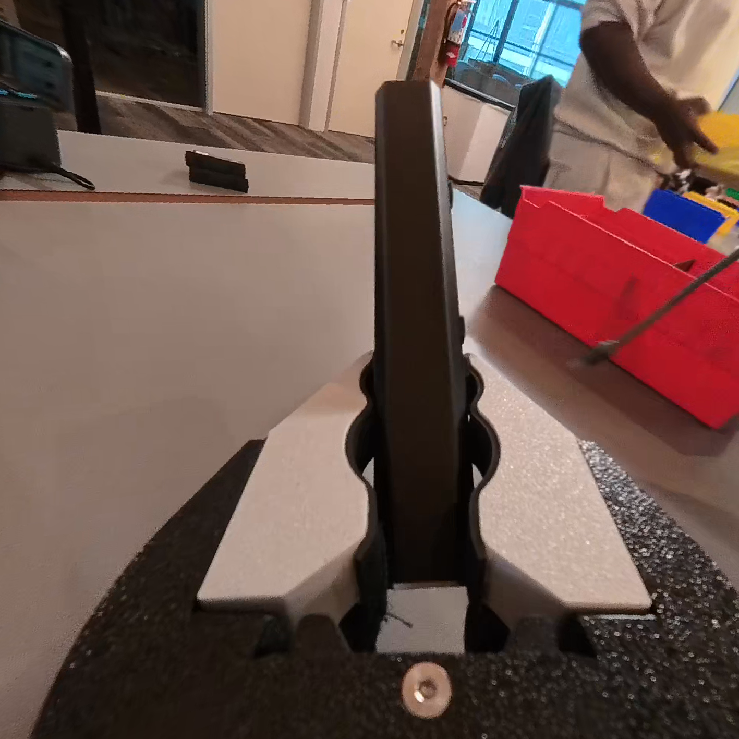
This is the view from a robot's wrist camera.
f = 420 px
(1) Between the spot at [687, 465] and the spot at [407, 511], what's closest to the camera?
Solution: the spot at [407, 511]
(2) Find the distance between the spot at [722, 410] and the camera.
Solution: 32.2 centimetres
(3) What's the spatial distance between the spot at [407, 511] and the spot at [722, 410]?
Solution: 37.0 centimetres
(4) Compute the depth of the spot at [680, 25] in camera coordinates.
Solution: 84.2 centimetres
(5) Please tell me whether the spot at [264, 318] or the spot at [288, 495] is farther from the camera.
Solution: the spot at [264, 318]
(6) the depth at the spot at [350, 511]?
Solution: 7.6 centimetres
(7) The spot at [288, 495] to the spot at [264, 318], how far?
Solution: 24.2 centimetres
